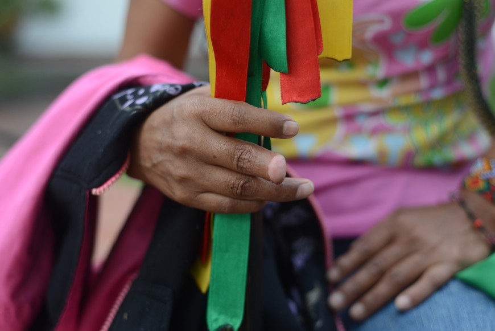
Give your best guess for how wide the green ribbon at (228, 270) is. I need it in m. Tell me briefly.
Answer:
Around 0.025m, I'd say.
